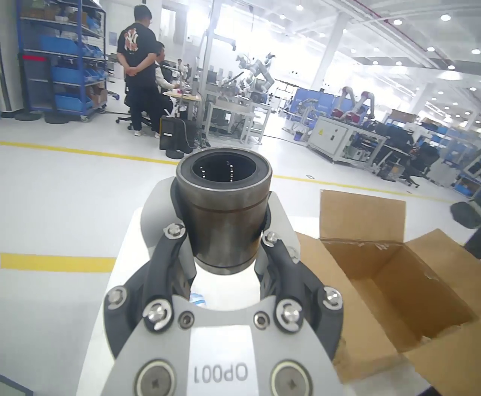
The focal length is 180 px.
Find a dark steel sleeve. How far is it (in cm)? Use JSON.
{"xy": [224, 210], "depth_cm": 8.8}
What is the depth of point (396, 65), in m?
5.78
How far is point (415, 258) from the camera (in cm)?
44.9
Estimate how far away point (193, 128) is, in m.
2.58
